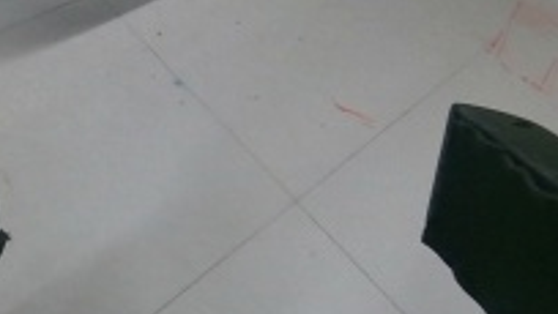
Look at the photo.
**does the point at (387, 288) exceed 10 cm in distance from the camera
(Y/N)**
Y

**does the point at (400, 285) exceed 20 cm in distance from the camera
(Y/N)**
N

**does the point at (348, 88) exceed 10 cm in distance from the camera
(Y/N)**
Y

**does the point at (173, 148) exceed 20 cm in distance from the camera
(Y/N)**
N

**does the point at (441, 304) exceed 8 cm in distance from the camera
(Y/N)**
Y

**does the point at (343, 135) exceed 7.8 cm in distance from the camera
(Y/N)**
Y

